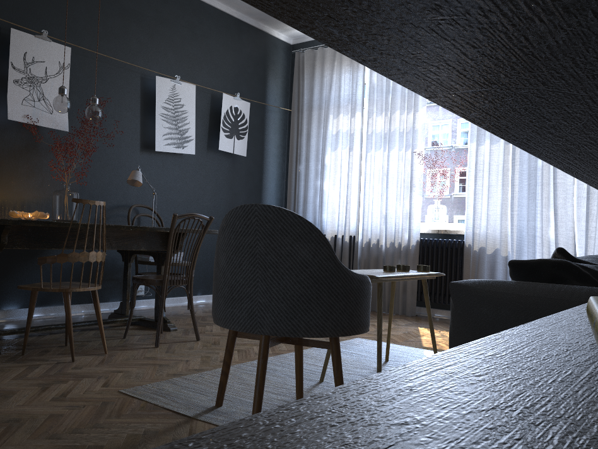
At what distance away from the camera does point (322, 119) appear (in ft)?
20.0

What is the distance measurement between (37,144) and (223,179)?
1.97 m

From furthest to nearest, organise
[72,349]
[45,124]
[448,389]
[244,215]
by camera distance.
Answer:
1. [45,124]
2. [72,349]
3. [244,215]
4. [448,389]

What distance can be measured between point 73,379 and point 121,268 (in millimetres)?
2304

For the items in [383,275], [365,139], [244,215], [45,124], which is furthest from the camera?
[365,139]

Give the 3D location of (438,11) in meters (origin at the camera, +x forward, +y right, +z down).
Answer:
(0.27, 0.07, -0.10)

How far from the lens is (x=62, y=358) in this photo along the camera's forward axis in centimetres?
295

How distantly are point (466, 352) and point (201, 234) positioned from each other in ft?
10.4

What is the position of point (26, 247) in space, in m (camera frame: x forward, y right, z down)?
(3.11, -1.52, 0.13)

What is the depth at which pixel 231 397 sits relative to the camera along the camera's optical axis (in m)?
2.38

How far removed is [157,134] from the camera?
4.94m

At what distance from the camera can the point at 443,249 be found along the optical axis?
17.0ft

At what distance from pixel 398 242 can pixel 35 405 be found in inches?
151

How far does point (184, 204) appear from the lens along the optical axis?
5331 mm

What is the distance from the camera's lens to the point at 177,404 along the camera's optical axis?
2.25 m

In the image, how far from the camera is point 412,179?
5.33 metres

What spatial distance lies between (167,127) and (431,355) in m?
4.86

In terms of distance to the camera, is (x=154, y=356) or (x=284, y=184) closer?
(x=154, y=356)

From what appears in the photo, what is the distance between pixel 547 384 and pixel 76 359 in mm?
2961

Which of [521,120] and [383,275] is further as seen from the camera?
[383,275]

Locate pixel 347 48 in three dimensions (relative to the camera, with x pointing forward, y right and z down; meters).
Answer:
(0.32, 0.03, -0.10)

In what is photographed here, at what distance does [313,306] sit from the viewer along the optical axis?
1938mm

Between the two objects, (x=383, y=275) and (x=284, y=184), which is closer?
(x=383, y=275)
